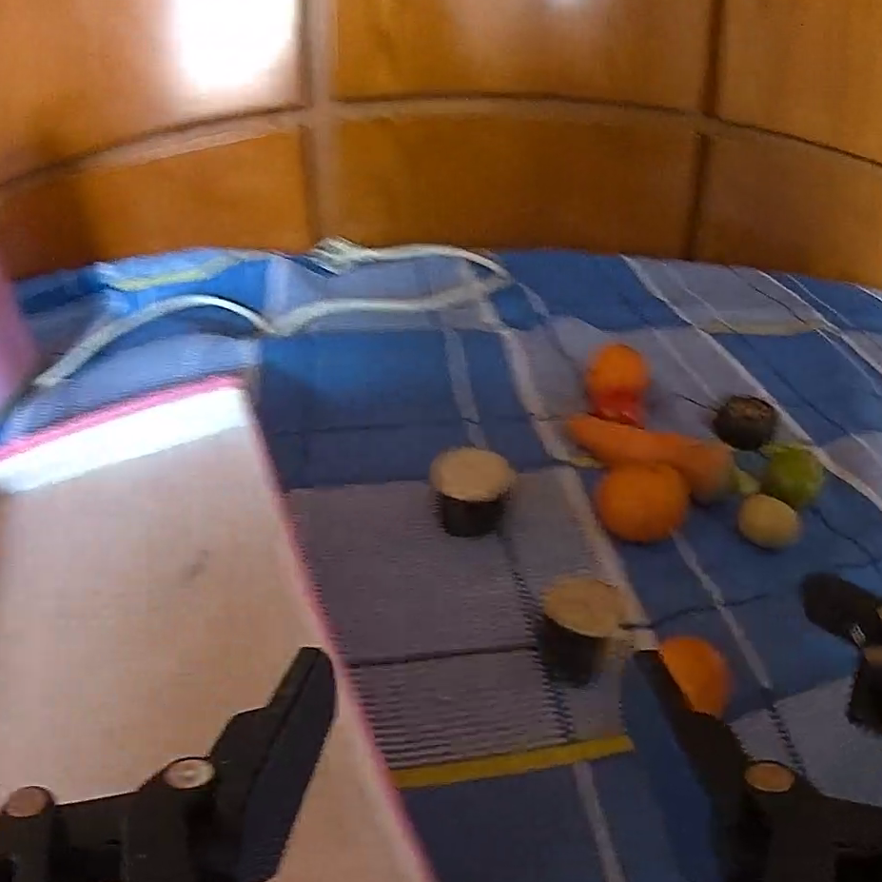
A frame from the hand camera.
How wide is the orange fruit at (642, 499), for grasping purposes in centimeters?
Answer:
About 4cm
The yellowish fruit at (764, 521) is how far from the orange fruit at (642, 499) in centimeters?
Answer:
About 6cm
What's the distance from my viewpoint to the yellowish fruit at (764, 521) in centimeters?
Answer:
About 25cm
